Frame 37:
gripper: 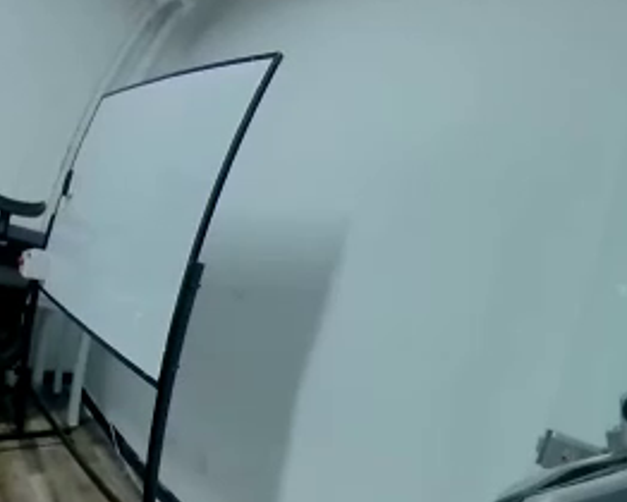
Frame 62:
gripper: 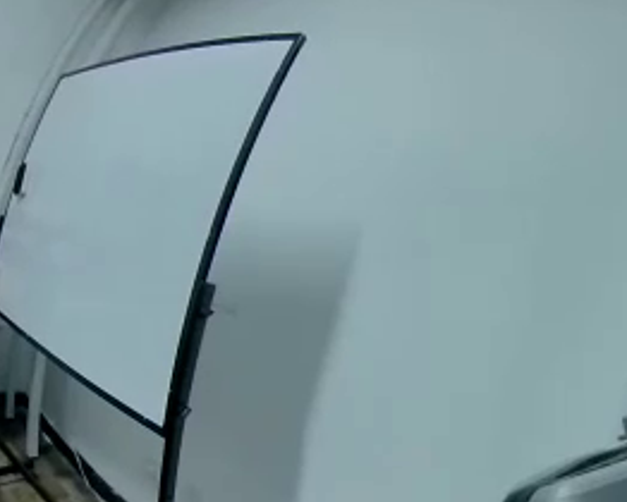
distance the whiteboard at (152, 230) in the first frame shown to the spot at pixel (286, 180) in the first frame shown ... 2 feet.
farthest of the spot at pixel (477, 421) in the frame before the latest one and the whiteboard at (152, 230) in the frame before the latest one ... The whiteboard at (152, 230) in the frame before the latest one.
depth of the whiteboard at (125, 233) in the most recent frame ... 3 feet.
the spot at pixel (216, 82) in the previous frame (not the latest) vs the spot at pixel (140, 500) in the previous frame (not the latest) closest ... The spot at pixel (216, 82) in the previous frame (not the latest).
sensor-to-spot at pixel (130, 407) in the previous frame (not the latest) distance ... 6 feet.
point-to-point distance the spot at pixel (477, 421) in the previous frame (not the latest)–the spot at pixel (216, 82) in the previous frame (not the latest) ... 4 feet.
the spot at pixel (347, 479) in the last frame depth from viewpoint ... 3 feet.
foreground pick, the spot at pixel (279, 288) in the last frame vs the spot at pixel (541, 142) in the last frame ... The spot at pixel (541, 142) in the last frame.
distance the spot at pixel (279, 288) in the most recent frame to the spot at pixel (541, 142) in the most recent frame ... 3 feet.
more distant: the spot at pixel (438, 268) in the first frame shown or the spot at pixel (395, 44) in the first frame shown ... The spot at pixel (395, 44) in the first frame shown.
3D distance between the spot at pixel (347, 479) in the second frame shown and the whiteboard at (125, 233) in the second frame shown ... 3 feet.
